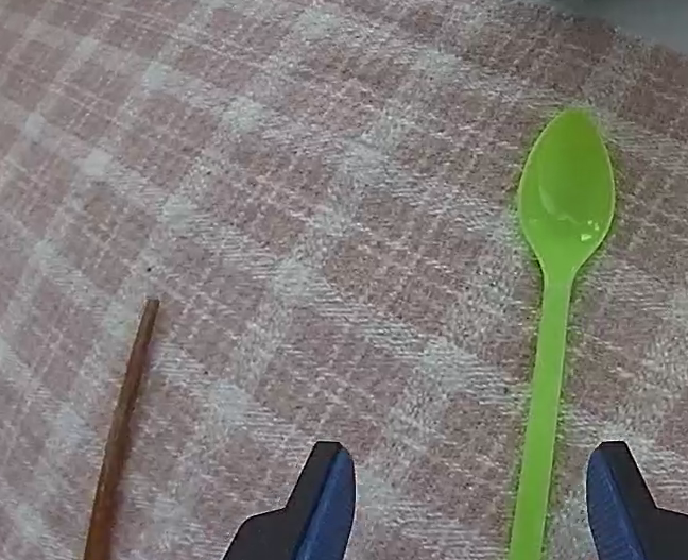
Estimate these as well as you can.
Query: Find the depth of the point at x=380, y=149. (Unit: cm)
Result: Approximately 18.3 centimetres
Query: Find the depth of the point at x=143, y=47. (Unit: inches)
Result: Approximately 9.2 inches
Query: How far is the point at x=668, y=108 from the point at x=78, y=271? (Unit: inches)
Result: Approximately 7.6 inches
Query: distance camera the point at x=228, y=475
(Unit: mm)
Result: Approximately 173 millimetres
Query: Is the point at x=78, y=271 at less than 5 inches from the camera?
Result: No
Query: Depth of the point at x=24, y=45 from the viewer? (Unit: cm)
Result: Approximately 26.5 centimetres
